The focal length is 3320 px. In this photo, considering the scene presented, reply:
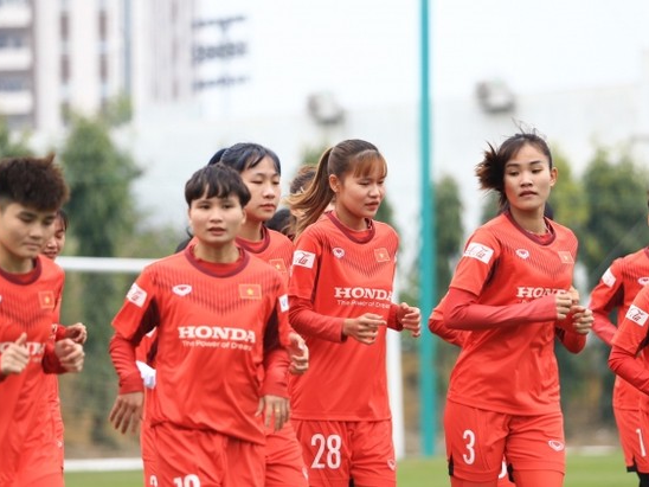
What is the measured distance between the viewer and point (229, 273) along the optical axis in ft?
45.6

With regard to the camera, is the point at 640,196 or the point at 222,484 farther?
the point at 640,196

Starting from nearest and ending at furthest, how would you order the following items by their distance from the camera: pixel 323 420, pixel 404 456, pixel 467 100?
1. pixel 323 420
2. pixel 404 456
3. pixel 467 100

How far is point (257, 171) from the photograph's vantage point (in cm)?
1590

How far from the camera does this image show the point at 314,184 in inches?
669

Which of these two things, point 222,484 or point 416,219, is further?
point 416,219

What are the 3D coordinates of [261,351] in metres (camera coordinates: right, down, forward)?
(-0.27, 0.45, 13.99)

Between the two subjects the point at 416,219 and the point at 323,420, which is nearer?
the point at 323,420

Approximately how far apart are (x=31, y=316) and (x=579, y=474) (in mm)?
20525

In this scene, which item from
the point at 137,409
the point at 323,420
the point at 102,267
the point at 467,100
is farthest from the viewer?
the point at 467,100

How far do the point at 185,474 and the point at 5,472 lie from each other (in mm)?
736

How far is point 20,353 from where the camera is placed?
12.7 meters

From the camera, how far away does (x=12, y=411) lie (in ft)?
44.8

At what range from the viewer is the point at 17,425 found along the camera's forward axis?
13696 millimetres

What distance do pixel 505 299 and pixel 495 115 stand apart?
50695 mm

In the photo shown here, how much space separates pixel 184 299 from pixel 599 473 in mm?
20556

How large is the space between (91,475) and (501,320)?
63.0ft

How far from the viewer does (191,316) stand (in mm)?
13695

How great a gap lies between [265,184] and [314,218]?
4.02 ft

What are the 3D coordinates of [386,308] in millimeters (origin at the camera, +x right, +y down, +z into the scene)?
(308, 323, 16466)

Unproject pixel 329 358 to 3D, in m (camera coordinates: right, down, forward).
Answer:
(0.03, 0.56, 16.27)

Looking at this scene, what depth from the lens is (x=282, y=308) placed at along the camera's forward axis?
46.2 feet

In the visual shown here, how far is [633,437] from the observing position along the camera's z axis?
19.2m
